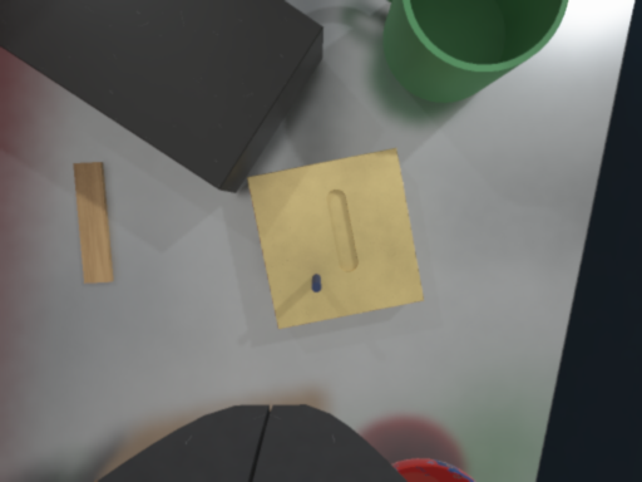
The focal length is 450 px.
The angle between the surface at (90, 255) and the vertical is 90°.
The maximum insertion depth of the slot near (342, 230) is 0.4 cm.
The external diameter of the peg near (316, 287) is 0.6 cm.
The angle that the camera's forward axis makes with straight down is 4°.
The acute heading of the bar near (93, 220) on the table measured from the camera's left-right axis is 87°.
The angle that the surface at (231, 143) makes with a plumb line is 90°.
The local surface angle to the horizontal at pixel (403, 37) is 89°.
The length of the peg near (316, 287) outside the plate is 3.8 cm.
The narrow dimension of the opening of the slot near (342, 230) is 1.4 cm.
